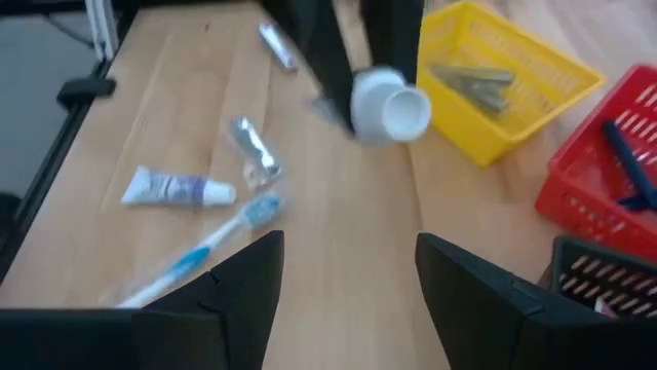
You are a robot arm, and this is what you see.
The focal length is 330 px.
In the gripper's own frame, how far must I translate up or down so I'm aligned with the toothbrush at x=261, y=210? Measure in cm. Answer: You'd move 5.5 cm down.
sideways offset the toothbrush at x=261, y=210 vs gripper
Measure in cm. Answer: About 6.3 cm left, I think.
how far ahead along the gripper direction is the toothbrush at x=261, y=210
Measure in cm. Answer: Still 14.7 cm.
